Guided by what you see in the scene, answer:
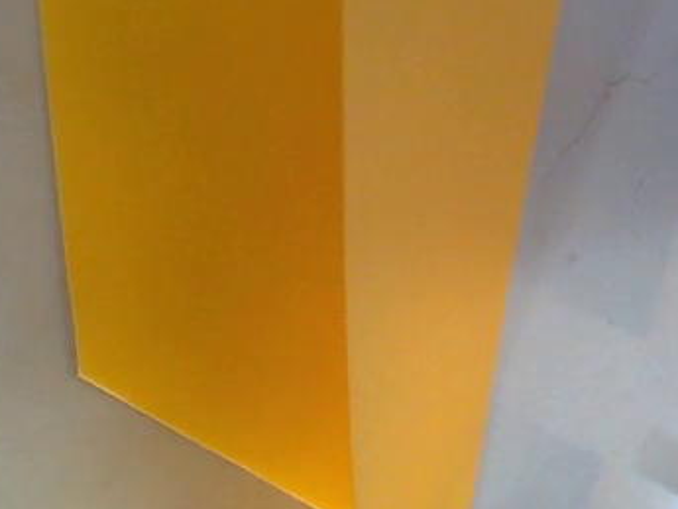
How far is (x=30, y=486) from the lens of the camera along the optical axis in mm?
90

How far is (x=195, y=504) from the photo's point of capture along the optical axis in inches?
4.44

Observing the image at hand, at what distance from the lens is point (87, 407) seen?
0.306 feet

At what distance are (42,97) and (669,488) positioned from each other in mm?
375

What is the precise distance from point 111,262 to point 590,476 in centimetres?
22.4

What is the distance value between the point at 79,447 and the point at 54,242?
27 mm

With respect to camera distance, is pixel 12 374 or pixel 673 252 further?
pixel 673 252

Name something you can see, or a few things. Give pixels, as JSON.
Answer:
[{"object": "sheet", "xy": [213, 148]}]

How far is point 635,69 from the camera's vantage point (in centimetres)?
18.1

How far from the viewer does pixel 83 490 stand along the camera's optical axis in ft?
0.32

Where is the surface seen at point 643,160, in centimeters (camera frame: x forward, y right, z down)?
(20.4, 8.0, -2.5)

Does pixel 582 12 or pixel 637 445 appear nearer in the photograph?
pixel 582 12

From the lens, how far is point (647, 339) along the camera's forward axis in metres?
0.26

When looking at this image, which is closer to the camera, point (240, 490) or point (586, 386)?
point (240, 490)

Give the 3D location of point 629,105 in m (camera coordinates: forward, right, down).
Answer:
(0.186, 0.069, -0.035)

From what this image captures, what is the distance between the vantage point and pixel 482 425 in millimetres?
180

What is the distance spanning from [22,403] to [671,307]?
0.24 metres

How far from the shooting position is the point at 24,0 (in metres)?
0.07
